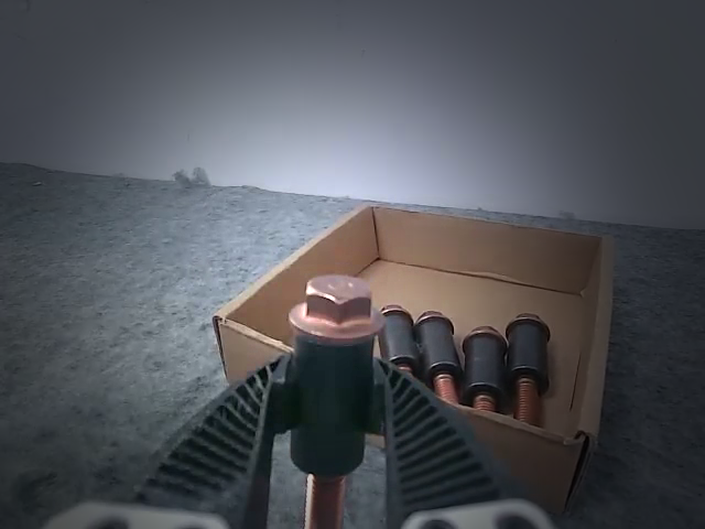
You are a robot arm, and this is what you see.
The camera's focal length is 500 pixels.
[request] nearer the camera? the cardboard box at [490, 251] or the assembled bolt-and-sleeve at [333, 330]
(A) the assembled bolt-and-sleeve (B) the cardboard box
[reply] (A)
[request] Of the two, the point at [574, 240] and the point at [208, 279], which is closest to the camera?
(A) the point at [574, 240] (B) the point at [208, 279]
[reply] (A)
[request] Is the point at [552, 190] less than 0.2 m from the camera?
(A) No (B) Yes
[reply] (A)
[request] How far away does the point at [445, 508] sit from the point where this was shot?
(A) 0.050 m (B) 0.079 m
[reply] (B)
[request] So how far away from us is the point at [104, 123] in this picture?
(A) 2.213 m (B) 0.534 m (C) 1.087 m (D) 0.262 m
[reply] (B)
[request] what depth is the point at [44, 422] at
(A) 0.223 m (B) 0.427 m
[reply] (A)
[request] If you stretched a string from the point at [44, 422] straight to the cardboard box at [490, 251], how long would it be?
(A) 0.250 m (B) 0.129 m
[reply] (A)
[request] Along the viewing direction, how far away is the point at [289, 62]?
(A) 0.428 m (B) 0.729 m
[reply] (A)
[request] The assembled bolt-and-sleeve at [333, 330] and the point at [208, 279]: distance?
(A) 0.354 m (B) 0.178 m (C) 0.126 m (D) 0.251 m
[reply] (D)
